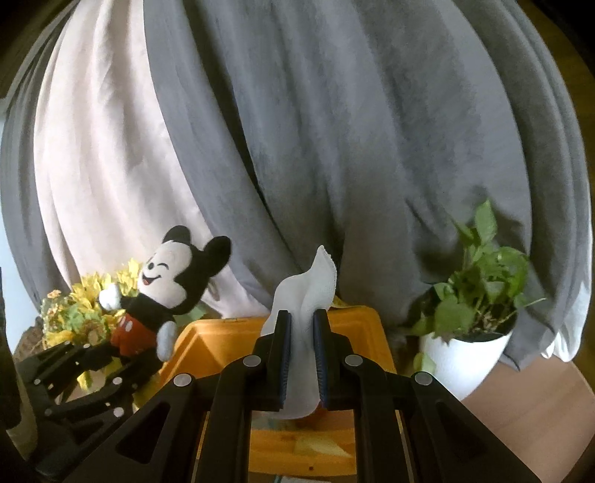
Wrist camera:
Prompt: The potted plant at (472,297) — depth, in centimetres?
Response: 20.0

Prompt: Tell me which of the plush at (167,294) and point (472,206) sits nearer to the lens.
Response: plush at (167,294)

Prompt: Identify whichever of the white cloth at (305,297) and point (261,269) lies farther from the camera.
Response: point (261,269)

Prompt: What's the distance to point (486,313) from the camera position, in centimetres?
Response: 21.4

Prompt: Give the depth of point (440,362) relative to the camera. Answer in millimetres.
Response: 211

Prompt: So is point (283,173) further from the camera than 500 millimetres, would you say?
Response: no

